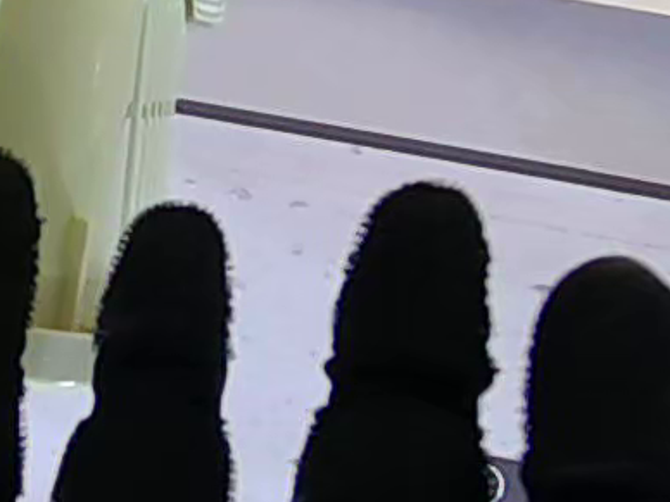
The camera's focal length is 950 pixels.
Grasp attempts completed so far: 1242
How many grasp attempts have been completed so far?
1242 grasp attempts
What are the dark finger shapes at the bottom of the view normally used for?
They look like gripper fingers, which are normally used for grasping and holding things.
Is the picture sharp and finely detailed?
No, it looks soft and grainy, with the dark shapes showing almost no detail.
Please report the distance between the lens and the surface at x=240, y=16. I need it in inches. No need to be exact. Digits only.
22
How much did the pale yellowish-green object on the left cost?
Can't tell from the photo.
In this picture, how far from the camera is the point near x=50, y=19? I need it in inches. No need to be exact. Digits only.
8
